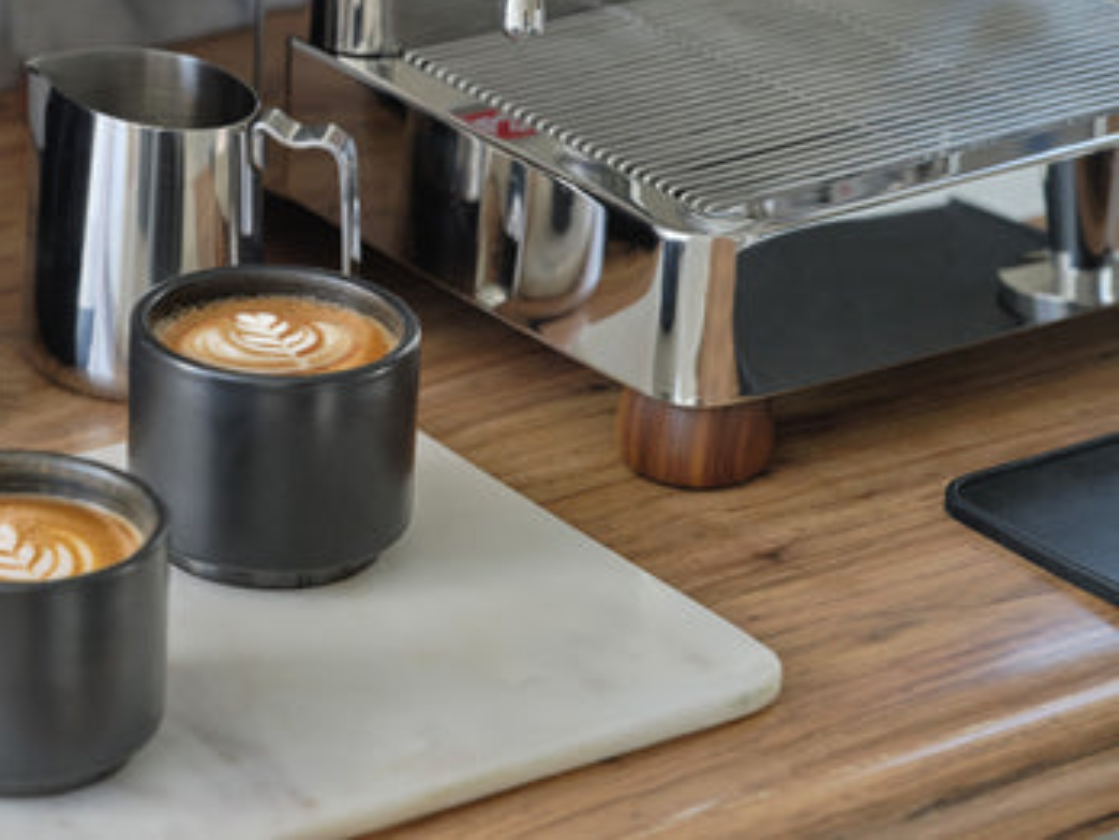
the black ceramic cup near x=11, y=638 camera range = 1.21m.
